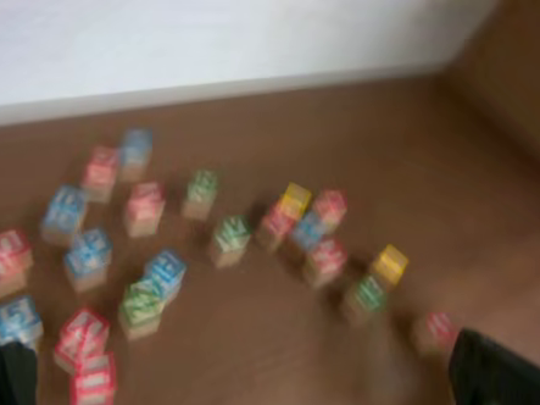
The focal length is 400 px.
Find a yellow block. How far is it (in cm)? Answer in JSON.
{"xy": [389, 267], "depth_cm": 47.8}
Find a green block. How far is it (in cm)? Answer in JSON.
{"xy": [142, 304], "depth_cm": 36.9}
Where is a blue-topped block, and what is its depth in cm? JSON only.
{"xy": [137, 140], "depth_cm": 49.3}
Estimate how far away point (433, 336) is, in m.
0.443
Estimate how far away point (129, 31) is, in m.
0.489
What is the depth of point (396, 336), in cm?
46.1
